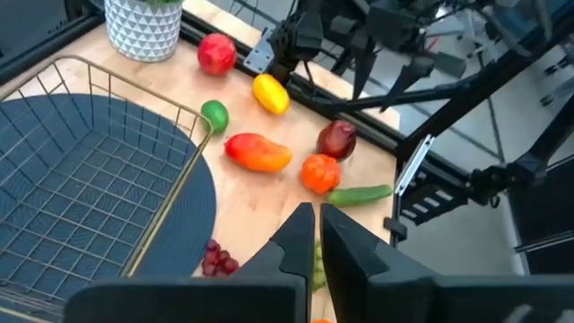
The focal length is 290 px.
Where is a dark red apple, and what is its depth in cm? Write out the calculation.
Pixel: (337, 135)
Edge pixels: (330, 156), (344, 121)
Size in pixels = sqrt((344 - 330)^2 + (156 - 121)^2) = 38 px
True size: about 7.5 cm
Distance = focal length * true size / size in pixels = 290 * 7.5 / 38 = 57.2 cm
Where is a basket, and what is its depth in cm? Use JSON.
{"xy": [100, 153], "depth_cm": 45.2}
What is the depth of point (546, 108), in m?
3.688
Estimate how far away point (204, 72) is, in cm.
62.7
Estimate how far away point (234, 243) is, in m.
0.465
